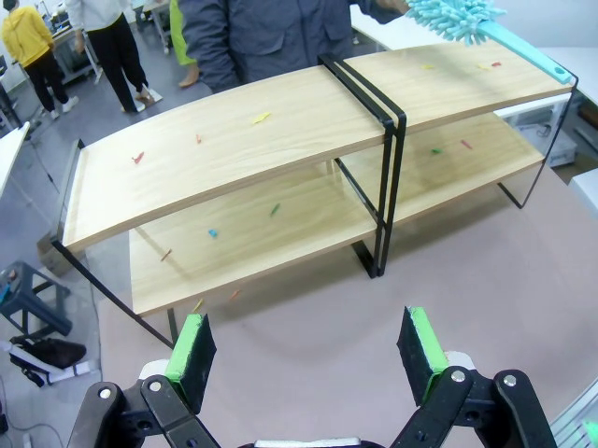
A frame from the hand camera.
**Give an estimate of the distance between the surface at (270,128) and the surface at (293,217).
A: 13.4 in B: 3.8 in C: 2.0 in D: 7.1 in**
D

**Taking depth into account, what's the distance between the surface at (119,122) and the surface at (278,218)?
A: 242.8 in B: 50.4 in C: 110.6 in D: 23.0 in**
C

**Looking at this photo, what's the depth of the surface at (468,136)?
A: 5.9 in B: 15.0 in C: 9.4 in D: 23.9 in**
D

